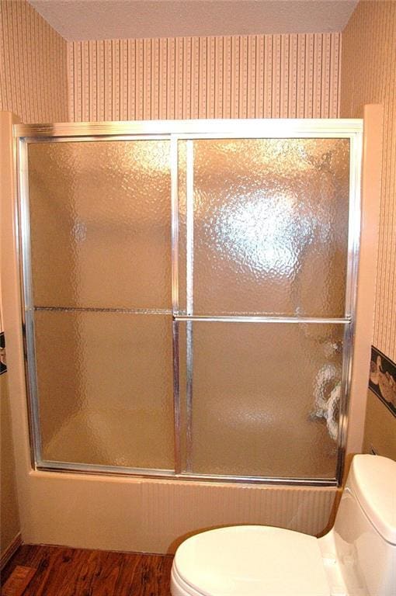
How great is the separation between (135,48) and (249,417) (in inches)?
81.9

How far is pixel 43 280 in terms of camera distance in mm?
1553

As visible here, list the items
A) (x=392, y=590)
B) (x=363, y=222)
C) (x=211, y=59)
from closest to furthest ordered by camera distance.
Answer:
(x=392, y=590) < (x=363, y=222) < (x=211, y=59)

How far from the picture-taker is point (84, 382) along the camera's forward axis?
1.62 meters

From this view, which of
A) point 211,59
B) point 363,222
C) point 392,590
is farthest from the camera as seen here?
point 211,59

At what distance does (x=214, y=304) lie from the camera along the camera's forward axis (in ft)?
4.93

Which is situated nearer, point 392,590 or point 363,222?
point 392,590

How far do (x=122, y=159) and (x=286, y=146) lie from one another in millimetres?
681

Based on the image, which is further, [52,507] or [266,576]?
[52,507]

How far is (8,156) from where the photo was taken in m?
1.44

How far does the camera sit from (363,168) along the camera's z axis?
4.45 ft

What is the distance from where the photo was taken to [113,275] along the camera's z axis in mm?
1534

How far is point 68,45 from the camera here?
2.01 meters

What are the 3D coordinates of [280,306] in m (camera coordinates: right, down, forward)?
(0.35, 0.04, 1.48)

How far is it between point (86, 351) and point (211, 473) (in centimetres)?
80

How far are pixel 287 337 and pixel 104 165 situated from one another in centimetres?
108

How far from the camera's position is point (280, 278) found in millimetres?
1475

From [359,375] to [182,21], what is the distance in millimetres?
1916

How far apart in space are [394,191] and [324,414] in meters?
0.95

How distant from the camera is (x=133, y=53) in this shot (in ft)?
6.50

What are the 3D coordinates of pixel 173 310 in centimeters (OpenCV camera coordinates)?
(-10, 5, 149)

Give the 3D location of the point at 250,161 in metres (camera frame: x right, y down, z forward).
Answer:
(0.21, -0.56, 1.43)
